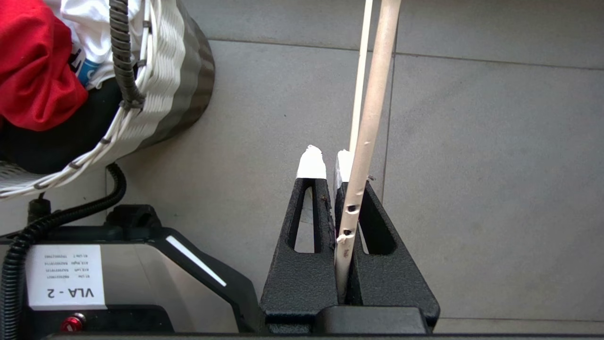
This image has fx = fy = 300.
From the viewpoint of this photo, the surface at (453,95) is 66.8 centimetres away.
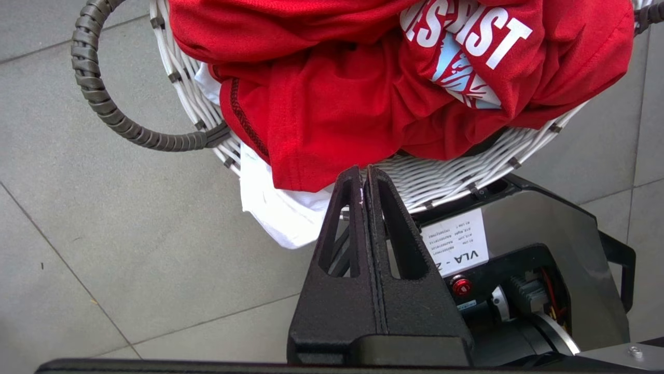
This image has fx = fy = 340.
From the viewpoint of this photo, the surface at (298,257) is 74.4 centimetres away.
